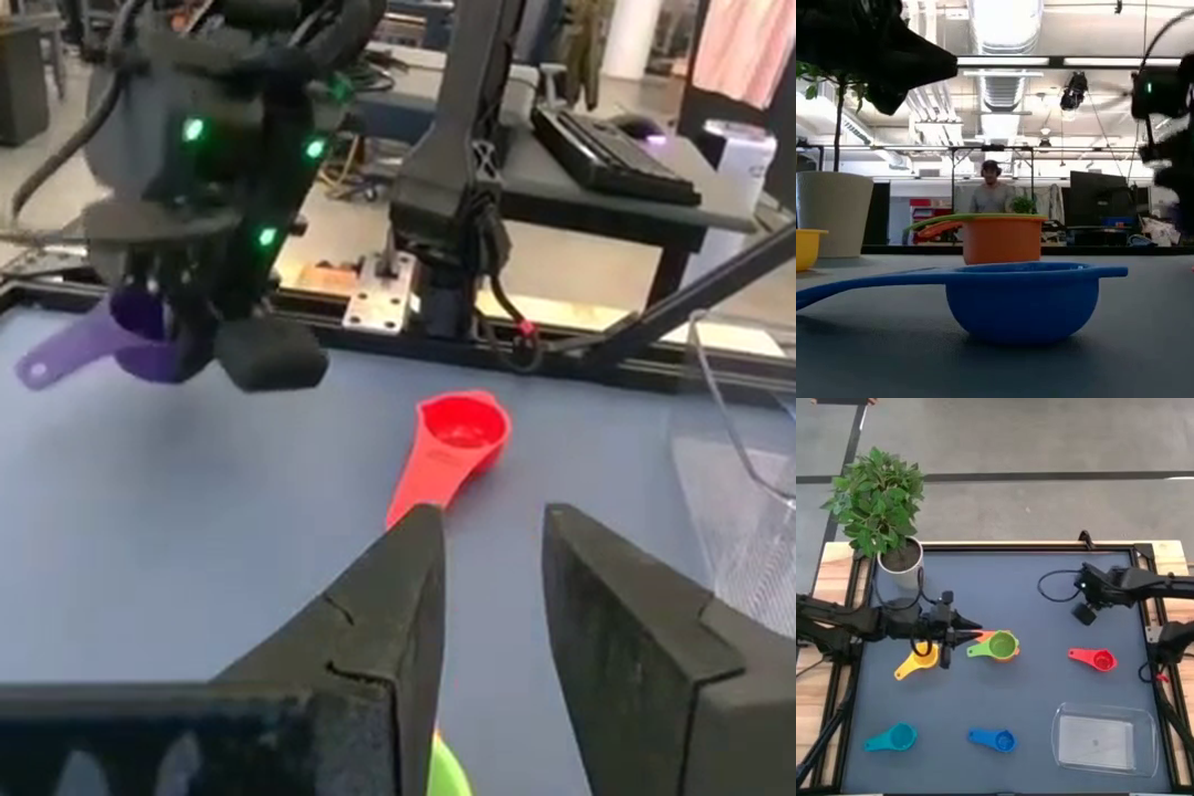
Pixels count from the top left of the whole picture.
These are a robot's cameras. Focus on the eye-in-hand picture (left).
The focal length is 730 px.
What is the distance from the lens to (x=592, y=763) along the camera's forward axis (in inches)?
3.11

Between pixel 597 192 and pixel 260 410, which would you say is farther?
pixel 597 192

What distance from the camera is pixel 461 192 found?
0.549 meters

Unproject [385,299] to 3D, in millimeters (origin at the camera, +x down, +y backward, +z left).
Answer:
(-87, -651, 10)

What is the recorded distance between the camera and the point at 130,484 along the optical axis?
44.4 cm

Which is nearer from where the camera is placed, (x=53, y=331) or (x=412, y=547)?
(x=412, y=547)

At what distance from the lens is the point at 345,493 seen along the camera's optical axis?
0.458m

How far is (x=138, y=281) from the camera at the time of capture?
0.395m

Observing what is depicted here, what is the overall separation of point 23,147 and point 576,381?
4.424m

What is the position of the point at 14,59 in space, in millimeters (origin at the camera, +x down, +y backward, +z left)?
(-1826, -4015, 2064)

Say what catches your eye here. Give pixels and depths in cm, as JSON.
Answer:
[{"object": "purple cup", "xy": [142, 352], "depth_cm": 47.3}]

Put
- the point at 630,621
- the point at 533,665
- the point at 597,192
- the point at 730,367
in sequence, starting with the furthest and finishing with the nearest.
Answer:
the point at 597,192
the point at 730,367
the point at 533,665
the point at 630,621

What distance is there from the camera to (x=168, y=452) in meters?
0.474

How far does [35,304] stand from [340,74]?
377mm

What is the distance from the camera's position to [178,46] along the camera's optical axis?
0.332 meters

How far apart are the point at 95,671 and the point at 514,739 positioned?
0.191m

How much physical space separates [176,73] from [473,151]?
27.5cm

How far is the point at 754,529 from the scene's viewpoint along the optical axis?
36.1 centimetres
